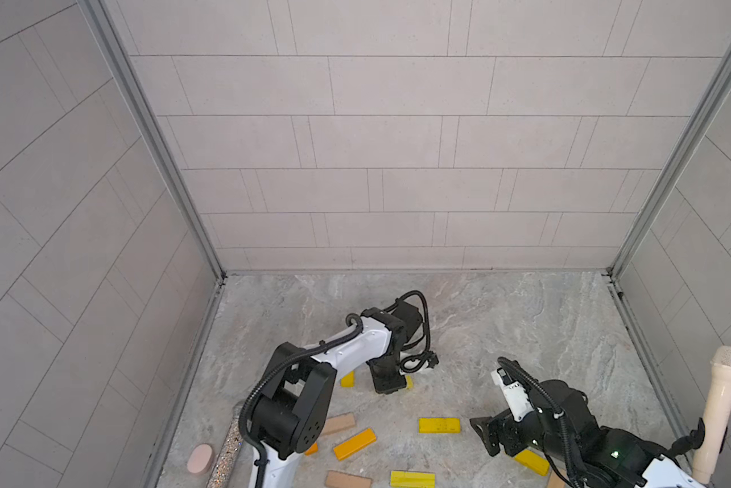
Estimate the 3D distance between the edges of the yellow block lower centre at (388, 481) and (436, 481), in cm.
9.5
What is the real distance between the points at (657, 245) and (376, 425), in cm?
83.7
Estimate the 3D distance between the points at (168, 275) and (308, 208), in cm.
37.8
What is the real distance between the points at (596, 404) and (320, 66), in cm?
94.4
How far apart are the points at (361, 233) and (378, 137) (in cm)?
28.0
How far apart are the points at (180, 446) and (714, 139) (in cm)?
130.4
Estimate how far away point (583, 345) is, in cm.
106.9
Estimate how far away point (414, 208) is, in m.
1.106
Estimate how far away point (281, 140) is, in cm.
95.4
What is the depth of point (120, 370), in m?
0.828
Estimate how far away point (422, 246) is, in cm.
120.2
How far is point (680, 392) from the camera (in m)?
1.003
